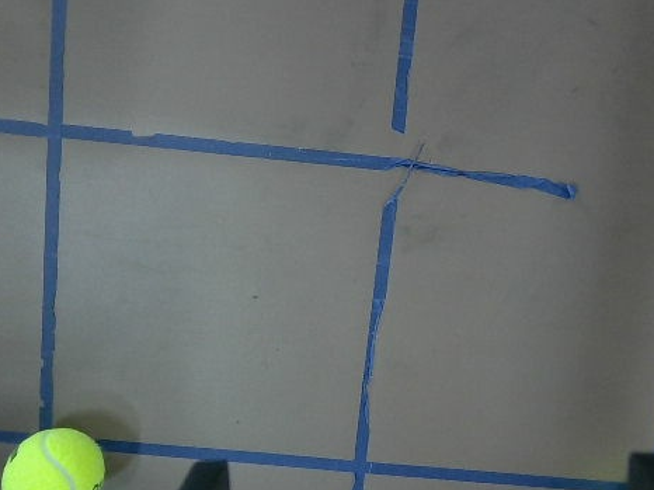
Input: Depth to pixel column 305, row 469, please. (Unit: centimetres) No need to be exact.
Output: Its depth is about 52 centimetres.
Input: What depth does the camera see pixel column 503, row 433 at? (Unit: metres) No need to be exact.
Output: The depth is 0.51 metres.
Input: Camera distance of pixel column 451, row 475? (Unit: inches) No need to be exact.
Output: I'd say 20 inches.
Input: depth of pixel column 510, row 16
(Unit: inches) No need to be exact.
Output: About 18 inches from the camera.
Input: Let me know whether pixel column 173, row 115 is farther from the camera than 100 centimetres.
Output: no
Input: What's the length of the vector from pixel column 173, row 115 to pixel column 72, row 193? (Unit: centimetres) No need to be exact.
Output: My estimate is 9 centimetres.
